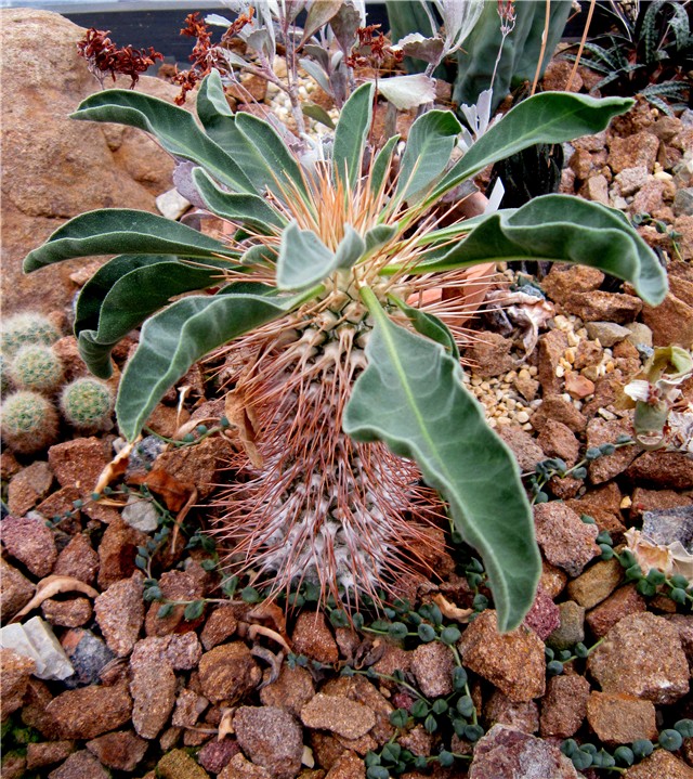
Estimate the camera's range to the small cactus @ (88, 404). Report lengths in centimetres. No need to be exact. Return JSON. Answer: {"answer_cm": 54}
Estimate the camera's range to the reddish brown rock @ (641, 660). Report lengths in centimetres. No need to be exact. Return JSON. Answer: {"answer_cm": 43}
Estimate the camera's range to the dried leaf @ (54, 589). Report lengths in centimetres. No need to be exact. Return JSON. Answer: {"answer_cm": 47}
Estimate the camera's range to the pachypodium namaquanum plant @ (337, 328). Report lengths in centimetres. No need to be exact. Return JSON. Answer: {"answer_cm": 39}
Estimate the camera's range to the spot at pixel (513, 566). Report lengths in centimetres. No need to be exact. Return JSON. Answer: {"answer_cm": 30}
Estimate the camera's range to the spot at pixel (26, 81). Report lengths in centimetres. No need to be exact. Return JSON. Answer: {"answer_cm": 63}
